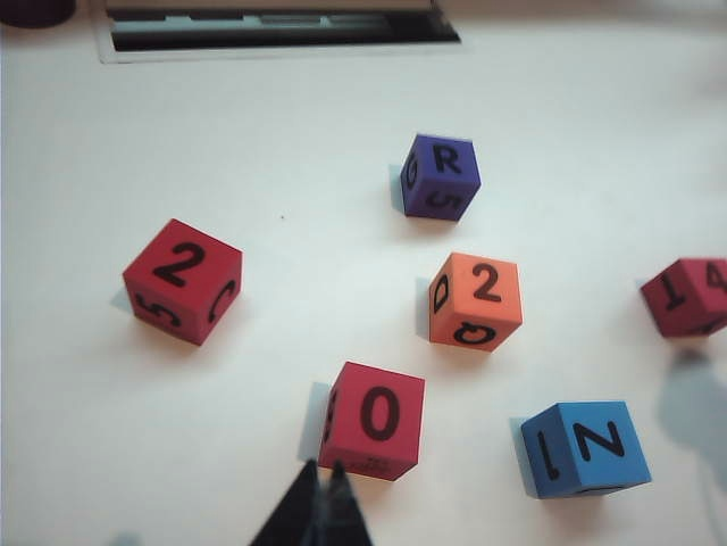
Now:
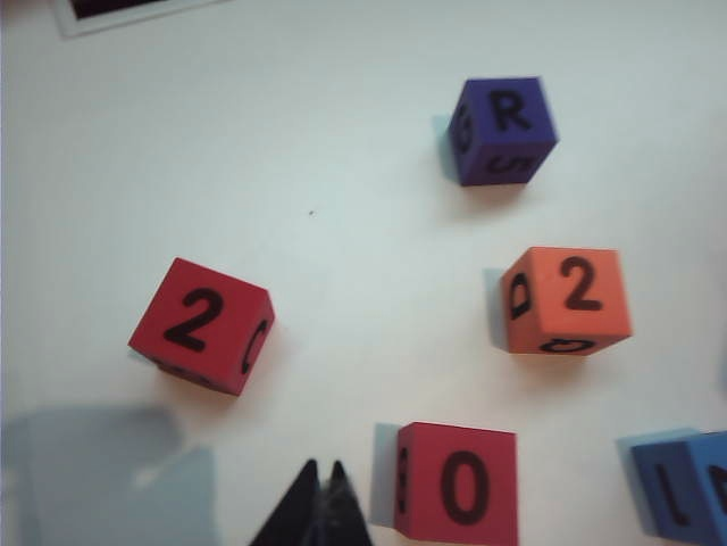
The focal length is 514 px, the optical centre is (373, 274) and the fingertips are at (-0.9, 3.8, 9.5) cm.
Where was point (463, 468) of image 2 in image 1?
[380, 399]
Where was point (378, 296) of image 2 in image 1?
[328, 285]
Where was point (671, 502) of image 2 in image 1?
[547, 462]
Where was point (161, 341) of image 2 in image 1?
[150, 276]
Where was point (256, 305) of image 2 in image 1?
[230, 261]
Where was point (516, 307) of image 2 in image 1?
[437, 302]
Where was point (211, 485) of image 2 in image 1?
[168, 412]
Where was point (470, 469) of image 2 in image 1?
[386, 400]
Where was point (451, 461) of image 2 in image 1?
[371, 393]
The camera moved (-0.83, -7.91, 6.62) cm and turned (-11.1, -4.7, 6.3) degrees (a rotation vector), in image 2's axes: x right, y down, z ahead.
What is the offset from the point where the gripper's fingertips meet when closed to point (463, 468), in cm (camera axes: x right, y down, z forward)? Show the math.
Same point in image 1: (380, 399)
Lens distortion: small
Corrected for the turn = (380, 399) rotated by (11.1, 4.7, -6.3) degrees = (430, 294)
Parallax in y = 294 - 468 = -174 px
Pixels from centre = 294 - 274 = 20 px
Depth = (focal length · move down - pixels from centre · move ahead) / parallax = (514 · (-7.91) - 20 · 6.62) / (-174) = (-4065.74 - 132.4) / (-174) = -4198.14 / (-174) = 24.1 cm
Right of the camera = (x - centre x) · depth / focal length = (463 - 373) · 24.1 / 514 = 4.2 cm
Down from the camera = (y - centre y) · depth / focal length = (468 - 274) · 24.1 / 514 = 9.1 cm
From the fingertips = (right, down, depth) - fingertips = (4.2, 9.1, 24.1) - (-0.9, 3.8, 9.5) = (5.1, 5.3, 14.6) cm
If I closed now, would that point be between the fingertips? no
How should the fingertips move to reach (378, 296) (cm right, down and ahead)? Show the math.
Same point in image 1: (328, 285)
Lens distortion: small
Corrected for the turn = (328, 285) rotated by (11.1, 4.7, -6.3) degrees = (366, 187)
Parallax in y = 187 - 296 = -109 px
Pixels from centre = 187 - 274 = -87 px
Depth = (focal length · move down - pixels from centre · move ahead) / parallax = (514 · (-7.91) - (-87) · 6.62) / (-109) = (-4065.74 - (-575.94)) / (-109) = -3489.8 / (-109) = 32.0 cm
Right of the camera = (x - centre x) · depth / focal length = (378 - 373) · 32.0 / 514 = 0.3 cm
Down from the camera = (y - centre y) · depth / focal length = (296 - 274) · 32.0 / 514 = 1.4 cm
From the fingertips = (right, down, depth) - fingertips = (0.3, 1.4, 32.0) - (-0.9, 3.8, 9.5) = (1.2, -2.4, 22.5) cm
If I closed now, would that point be between the fingertips? no
